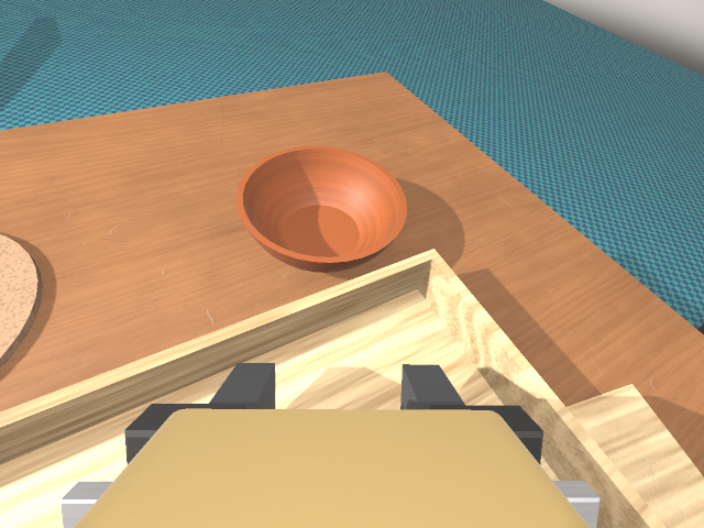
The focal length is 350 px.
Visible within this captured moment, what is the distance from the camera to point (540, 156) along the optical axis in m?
2.00

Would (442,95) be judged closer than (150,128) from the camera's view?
No

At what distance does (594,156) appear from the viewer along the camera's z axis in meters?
2.07

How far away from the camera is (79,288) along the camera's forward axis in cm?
16.3

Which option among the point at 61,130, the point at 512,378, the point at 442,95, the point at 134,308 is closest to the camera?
the point at 512,378

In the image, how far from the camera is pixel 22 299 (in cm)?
15.3

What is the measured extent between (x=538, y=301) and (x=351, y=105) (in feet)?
0.69

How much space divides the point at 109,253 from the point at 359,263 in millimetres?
125

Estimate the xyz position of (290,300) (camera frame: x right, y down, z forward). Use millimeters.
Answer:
(-30, 18, 173)

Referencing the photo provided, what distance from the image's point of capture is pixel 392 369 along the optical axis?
154mm

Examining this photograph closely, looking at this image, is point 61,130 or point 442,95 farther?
point 442,95

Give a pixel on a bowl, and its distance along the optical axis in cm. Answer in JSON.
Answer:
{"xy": [321, 207], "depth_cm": 21.0}

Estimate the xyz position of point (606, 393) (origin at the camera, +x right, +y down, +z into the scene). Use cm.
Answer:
(11.7, 5.9, 16.2)

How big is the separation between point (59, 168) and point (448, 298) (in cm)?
23.2

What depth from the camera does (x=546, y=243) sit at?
0.720ft

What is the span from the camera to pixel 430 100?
2.25 meters

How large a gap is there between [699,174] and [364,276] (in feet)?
9.41

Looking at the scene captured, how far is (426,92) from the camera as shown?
231.0 centimetres
